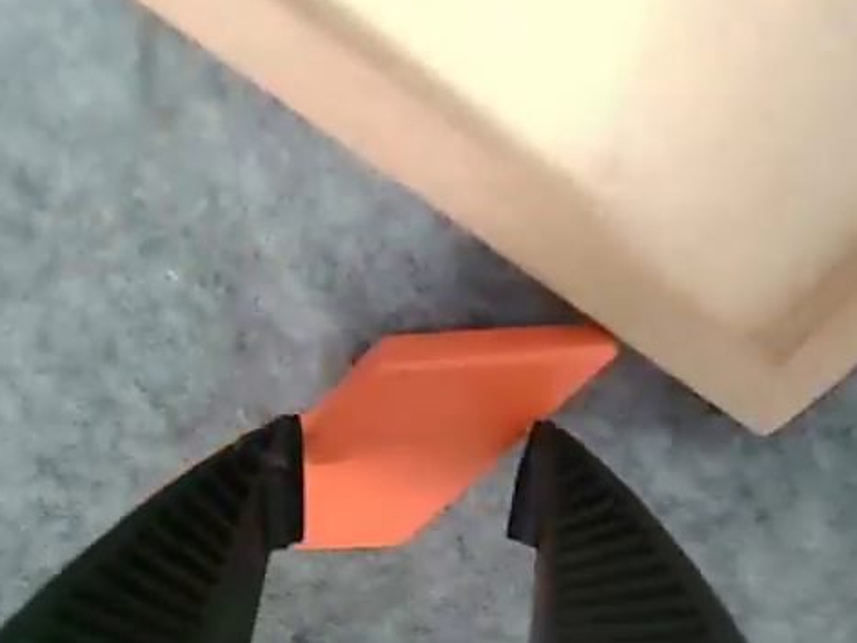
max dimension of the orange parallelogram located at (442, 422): 5 centimetres
